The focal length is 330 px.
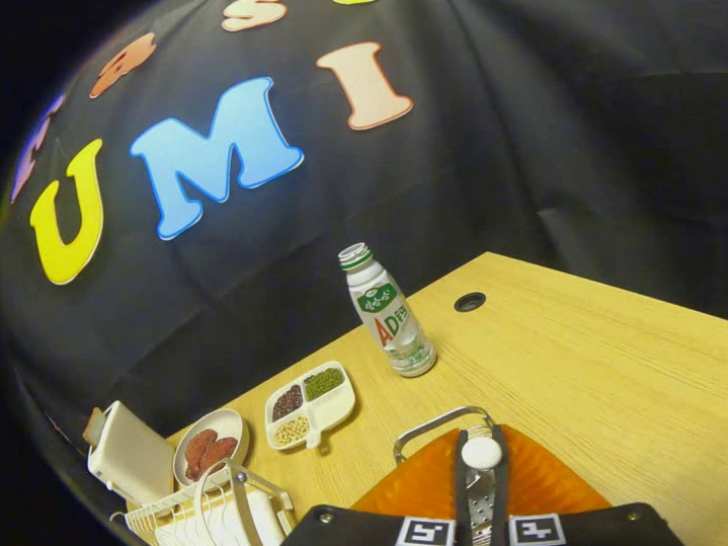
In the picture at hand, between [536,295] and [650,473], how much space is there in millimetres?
344

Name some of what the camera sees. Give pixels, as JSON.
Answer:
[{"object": "spoon", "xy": [481, 473]}, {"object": "plate", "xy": [194, 467]}]

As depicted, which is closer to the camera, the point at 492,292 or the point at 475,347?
the point at 475,347

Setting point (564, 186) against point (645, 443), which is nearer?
point (645, 443)

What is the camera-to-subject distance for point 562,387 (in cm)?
26.3

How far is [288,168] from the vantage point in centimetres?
71.8

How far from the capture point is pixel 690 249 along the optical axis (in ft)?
1.412

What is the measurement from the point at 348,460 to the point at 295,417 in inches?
5.18

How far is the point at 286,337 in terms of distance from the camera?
2.403 feet

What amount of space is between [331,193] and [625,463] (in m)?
0.752

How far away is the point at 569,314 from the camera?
0.360 m

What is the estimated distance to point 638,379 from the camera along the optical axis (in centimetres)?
21.4

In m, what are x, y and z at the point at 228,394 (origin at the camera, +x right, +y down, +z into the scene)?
(-0.342, 0.298, 0.684)

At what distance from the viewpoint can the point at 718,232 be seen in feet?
1.160

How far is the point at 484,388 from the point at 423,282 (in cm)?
50.4

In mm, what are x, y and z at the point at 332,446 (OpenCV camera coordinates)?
(-56, 231, 352)

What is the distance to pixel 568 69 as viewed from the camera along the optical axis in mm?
534

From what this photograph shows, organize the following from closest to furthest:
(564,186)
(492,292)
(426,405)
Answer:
(426,405) → (492,292) → (564,186)
